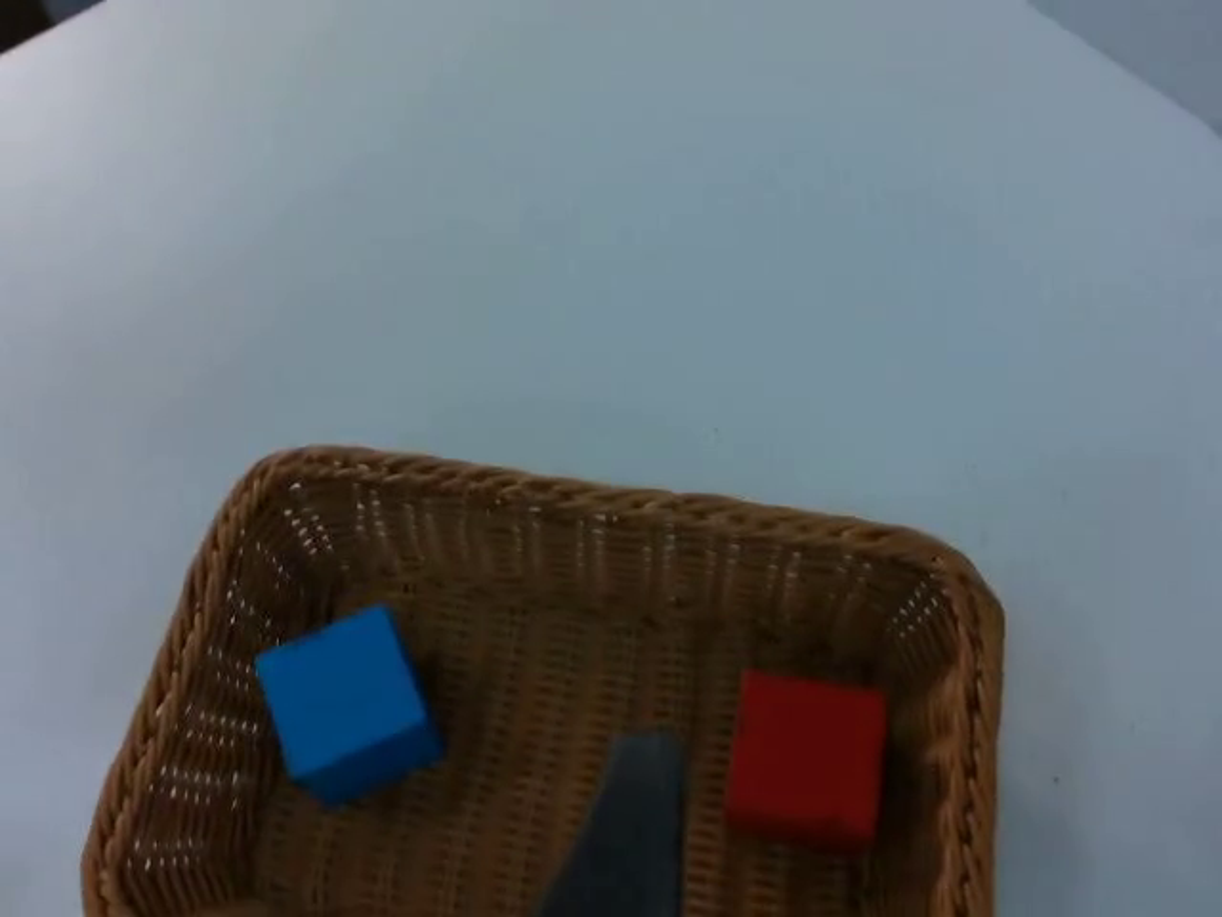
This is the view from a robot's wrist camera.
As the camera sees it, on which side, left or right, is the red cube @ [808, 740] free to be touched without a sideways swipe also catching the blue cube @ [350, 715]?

Right.

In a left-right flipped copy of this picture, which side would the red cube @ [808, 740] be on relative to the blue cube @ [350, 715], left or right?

Left.

